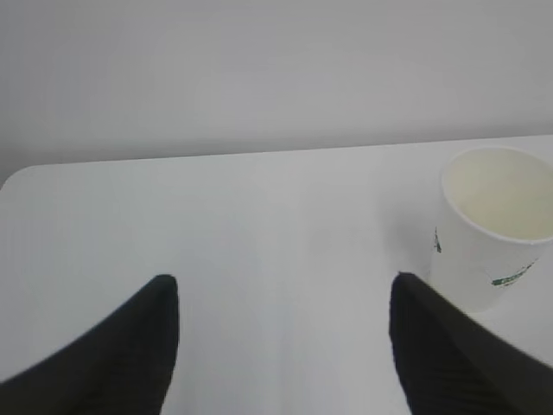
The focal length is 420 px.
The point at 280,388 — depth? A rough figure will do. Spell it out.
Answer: Thirty-two centimetres
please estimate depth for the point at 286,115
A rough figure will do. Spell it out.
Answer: Forty-nine centimetres
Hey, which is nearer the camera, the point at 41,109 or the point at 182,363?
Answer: The point at 182,363
